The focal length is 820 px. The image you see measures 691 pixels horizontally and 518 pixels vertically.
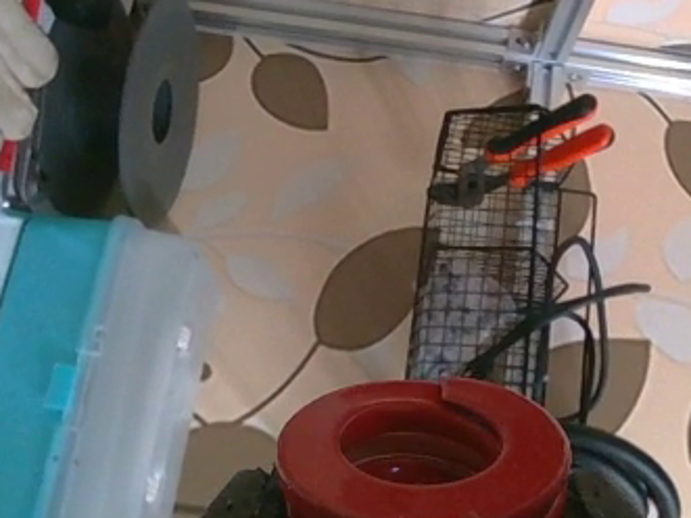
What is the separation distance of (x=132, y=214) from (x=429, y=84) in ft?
1.086

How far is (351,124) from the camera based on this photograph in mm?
828

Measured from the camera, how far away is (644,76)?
2.660 feet

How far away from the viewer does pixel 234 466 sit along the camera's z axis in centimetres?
74.0

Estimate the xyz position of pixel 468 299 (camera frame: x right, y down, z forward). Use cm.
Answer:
(10.6, 3.4, 69.2)

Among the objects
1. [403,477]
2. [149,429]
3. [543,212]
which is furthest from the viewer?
[543,212]

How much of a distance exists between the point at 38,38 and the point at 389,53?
0.388 meters

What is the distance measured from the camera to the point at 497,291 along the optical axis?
2.266 feet

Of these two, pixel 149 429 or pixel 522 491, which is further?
pixel 149 429

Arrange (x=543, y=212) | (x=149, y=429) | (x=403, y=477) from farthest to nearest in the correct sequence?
(x=543, y=212)
(x=149, y=429)
(x=403, y=477)

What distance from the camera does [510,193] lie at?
2.381 feet

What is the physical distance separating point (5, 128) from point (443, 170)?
1.194ft

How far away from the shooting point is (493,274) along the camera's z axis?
2.295 feet

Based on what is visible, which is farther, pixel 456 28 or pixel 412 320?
pixel 456 28

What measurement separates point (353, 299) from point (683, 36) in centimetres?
41.4

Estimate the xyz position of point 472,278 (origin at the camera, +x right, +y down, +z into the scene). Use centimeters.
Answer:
(11.1, 1.7, 70.0)

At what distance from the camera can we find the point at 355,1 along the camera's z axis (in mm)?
819

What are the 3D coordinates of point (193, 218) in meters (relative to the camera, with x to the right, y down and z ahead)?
(-0.145, -0.040, 0.805)

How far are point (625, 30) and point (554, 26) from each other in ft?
0.266

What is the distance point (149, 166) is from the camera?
0.715 m

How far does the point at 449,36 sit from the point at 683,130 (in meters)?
0.261

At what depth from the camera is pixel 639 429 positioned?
733mm
